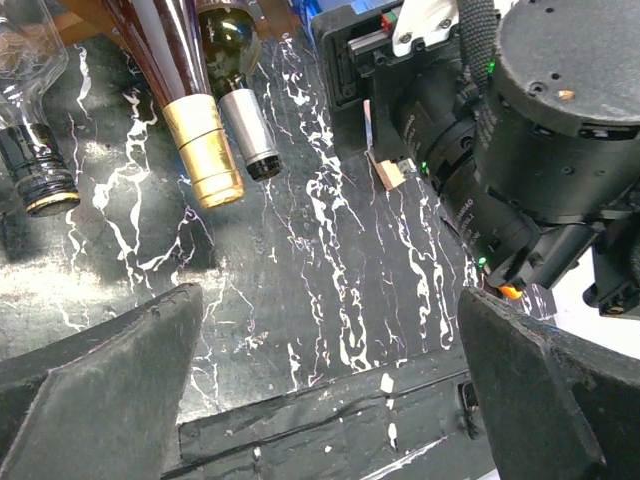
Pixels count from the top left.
If this photo were mirrored left to right, would the gold foil cap at (191,114) end up on the right half? yes
If each object's y is its pixel distance from the top edge of the image, which is nearer zero, the wine bottle at (226,22) or the gold foil cap at (191,114)? the wine bottle
